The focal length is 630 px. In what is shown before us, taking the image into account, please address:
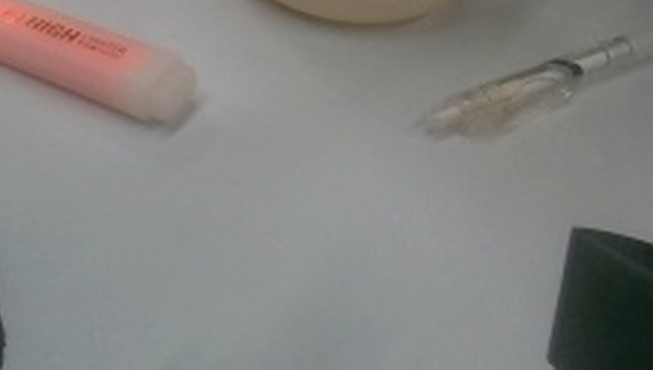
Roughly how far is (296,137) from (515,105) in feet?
0.26

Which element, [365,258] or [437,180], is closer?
[365,258]

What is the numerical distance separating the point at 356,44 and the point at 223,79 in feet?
0.18

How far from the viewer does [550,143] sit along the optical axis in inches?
8.77

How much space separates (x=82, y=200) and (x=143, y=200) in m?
0.02

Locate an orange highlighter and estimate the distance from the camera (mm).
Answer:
[39,41], 189 mm

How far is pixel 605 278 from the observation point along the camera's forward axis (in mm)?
88

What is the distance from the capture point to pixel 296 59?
0.23 metres

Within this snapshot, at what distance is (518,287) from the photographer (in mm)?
177

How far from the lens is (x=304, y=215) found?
17.9 cm

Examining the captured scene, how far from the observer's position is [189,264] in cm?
16.0

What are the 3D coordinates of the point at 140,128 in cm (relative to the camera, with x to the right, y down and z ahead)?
(-5.8, -1.8, 19.0)

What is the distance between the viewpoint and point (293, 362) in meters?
0.15

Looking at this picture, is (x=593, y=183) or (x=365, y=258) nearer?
(x=365, y=258)

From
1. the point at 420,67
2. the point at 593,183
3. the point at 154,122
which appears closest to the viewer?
the point at 154,122

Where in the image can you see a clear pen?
(564, 73)

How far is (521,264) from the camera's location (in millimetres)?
183

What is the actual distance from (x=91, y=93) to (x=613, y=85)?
18.9 cm

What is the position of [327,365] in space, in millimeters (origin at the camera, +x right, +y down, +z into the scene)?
(0, 43, 149)
